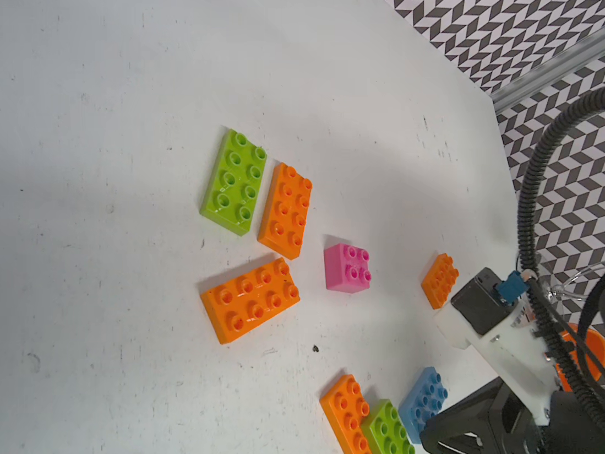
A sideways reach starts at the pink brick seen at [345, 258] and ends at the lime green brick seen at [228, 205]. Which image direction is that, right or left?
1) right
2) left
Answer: 2
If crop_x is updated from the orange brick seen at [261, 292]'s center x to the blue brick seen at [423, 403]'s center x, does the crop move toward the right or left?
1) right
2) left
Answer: 1
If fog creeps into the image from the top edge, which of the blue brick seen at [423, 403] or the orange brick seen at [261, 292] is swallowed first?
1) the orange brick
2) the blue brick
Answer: 1
